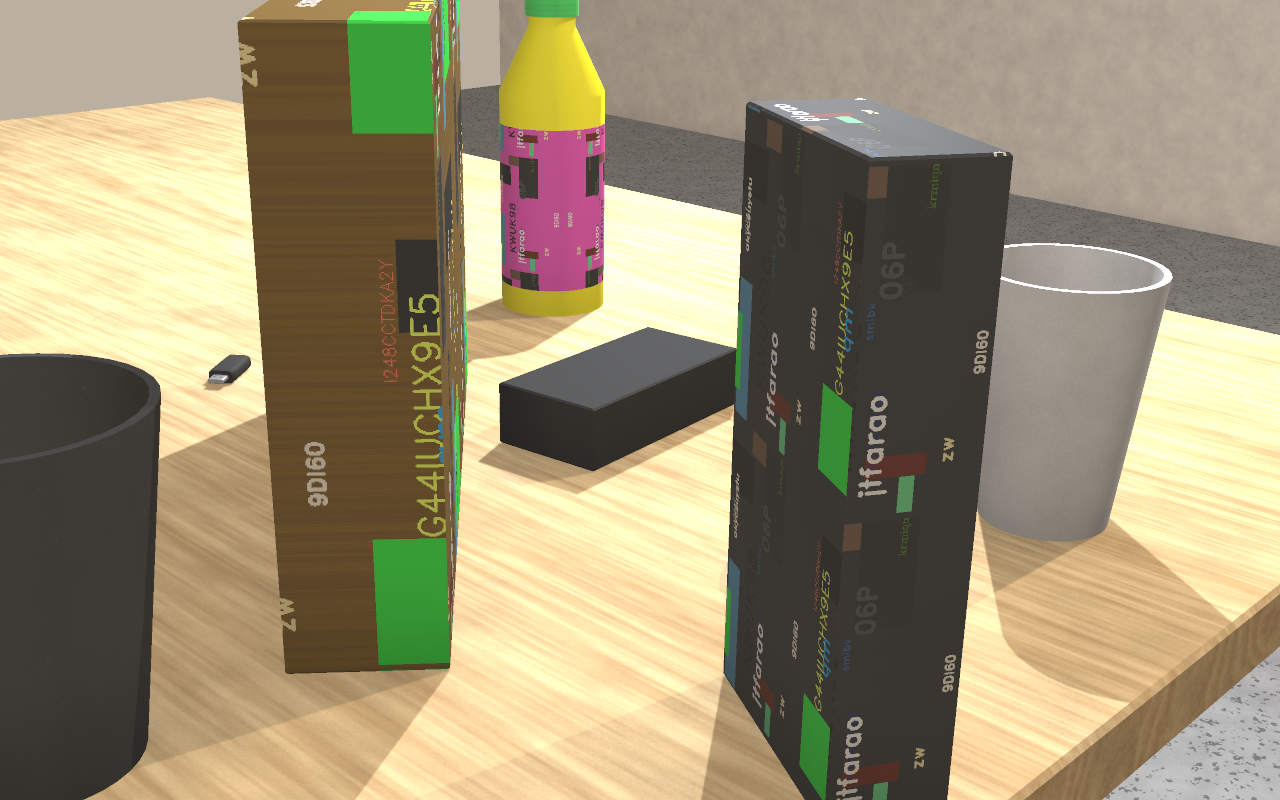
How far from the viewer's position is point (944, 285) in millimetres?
365

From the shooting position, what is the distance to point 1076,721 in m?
0.466

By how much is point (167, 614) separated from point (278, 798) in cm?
12.3

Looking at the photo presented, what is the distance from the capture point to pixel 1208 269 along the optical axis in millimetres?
3678

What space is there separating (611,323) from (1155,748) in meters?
0.428

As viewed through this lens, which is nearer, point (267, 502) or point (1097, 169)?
point (267, 502)

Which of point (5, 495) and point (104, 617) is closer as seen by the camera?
point (5, 495)

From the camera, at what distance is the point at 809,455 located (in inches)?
15.73

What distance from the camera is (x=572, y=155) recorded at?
32.71 inches

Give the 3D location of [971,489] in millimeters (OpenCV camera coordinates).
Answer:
(85, 23, 387)

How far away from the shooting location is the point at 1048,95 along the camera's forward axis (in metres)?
4.300

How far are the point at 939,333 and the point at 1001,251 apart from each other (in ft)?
0.081

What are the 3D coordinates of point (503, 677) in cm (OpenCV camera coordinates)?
(-4.4, 9.0, 48.5)

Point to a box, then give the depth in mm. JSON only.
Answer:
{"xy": [616, 397], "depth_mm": 651}

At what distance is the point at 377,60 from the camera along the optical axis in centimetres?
42.0

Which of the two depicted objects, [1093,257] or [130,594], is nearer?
[130,594]

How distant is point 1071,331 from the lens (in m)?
0.550

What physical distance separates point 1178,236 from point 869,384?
3.903 metres
